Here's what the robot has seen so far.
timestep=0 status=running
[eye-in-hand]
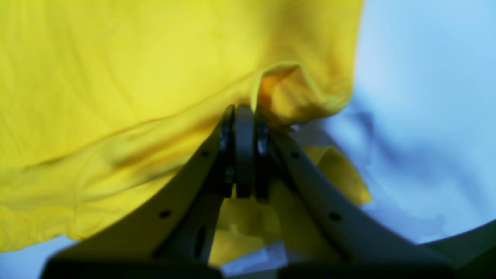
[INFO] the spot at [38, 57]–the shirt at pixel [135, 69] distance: 7 centimeters.
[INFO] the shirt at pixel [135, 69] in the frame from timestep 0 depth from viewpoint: 14 centimeters.
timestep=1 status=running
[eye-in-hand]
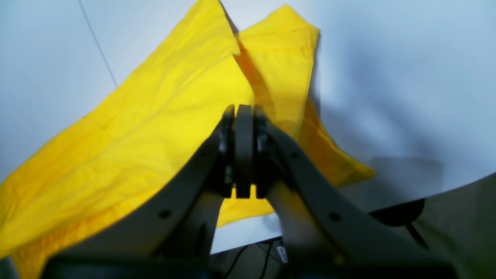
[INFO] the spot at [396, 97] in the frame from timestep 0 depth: 13 centimeters.
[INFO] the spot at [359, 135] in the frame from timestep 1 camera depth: 19 centimeters.
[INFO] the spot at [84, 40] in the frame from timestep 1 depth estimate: 27 centimeters.
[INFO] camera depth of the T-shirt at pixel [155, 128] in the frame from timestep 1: 24 centimeters.
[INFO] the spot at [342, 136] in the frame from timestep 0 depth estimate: 14 centimeters.
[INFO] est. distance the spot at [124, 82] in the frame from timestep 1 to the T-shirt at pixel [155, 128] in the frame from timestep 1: 7 centimeters.
